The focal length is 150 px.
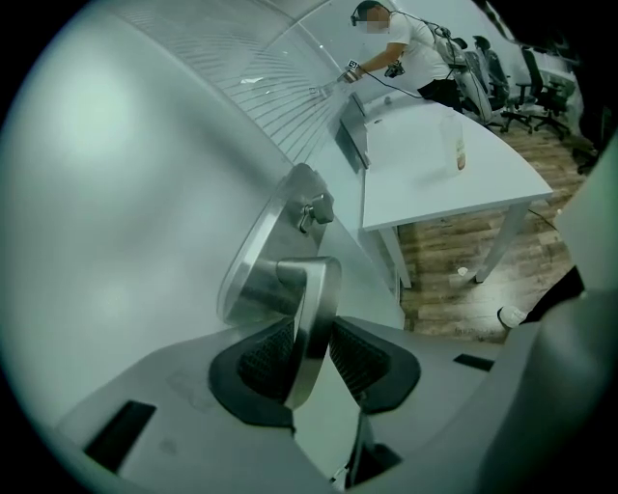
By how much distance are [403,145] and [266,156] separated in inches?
27.47

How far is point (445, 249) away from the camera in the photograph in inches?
32.84

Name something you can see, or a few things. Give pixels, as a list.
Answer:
- lever handle (308, 285)

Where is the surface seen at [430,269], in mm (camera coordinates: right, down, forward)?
(825, 167, 847)

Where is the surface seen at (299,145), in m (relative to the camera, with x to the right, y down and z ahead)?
(-0.027, -0.230, 0.294)

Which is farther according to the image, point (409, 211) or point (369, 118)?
point (369, 118)

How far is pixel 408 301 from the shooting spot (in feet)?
2.73

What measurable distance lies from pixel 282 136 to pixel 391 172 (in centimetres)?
45.8

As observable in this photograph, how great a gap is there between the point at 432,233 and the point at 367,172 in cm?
82.1

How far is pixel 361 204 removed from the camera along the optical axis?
0.51 metres

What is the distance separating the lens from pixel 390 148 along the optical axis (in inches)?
23.17

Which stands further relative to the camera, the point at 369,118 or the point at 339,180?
the point at 369,118

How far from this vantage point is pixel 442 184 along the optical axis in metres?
0.34

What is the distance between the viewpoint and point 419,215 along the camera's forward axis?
1.160 feet

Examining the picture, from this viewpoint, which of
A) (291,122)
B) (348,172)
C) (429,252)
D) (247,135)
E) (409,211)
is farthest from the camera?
(429,252)

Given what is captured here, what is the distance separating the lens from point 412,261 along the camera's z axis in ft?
3.14

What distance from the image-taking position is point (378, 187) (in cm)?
50.2

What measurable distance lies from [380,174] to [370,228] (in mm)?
273
